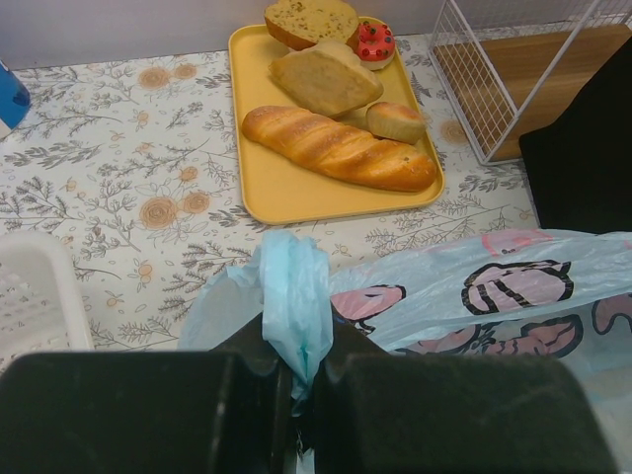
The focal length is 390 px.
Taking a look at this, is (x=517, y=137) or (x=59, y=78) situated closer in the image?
(x=517, y=137)

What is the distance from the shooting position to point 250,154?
1.450ft

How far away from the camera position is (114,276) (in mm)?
380

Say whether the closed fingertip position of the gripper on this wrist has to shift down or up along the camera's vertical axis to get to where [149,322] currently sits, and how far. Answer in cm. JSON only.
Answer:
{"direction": "down", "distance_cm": 5.9}

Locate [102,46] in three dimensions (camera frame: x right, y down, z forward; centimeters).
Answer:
(-27.2, -25.6, 50.5)

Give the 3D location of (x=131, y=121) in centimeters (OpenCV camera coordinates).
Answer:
(-21.3, -14.3, 46.5)

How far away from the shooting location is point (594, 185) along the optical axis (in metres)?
0.35

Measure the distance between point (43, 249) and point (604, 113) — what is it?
18.81 inches

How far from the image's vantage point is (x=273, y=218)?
40.8 centimetres

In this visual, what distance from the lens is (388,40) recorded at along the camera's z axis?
1.596ft

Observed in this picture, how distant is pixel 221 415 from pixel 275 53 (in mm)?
552

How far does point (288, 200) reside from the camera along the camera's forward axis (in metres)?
0.42

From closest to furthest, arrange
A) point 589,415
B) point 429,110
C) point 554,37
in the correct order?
point 589,415 → point 429,110 → point 554,37

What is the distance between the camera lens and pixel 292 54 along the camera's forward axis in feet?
1.47

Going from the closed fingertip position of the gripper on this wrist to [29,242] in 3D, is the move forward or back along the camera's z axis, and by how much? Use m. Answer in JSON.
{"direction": "forward", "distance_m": 0.128}

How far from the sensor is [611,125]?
1.104 feet

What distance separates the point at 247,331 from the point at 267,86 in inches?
17.90

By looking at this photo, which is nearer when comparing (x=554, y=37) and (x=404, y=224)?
(x=404, y=224)

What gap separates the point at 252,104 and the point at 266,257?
422mm

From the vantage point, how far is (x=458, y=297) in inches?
7.02

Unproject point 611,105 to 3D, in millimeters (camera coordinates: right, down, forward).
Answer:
(267, -119, 336)

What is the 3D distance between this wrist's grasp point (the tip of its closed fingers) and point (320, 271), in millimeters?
54

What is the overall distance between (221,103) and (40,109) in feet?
0.73

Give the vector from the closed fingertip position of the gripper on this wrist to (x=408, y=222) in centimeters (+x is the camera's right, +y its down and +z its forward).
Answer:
(10.8, -3.7, 26.4)

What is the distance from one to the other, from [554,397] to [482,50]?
1.593 feet

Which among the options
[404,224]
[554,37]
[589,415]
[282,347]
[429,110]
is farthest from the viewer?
[554,37]
